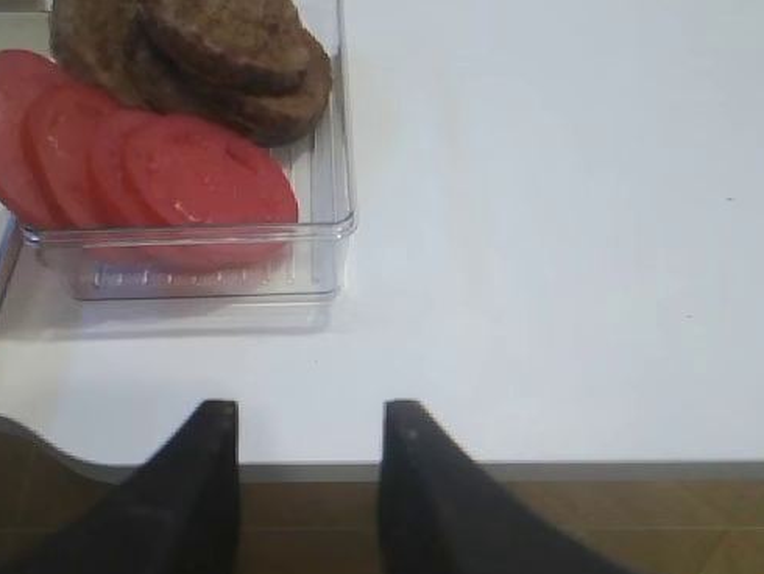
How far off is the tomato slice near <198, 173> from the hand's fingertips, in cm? 23.0 cm.
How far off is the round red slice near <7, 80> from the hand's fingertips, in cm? 24.9 cm.
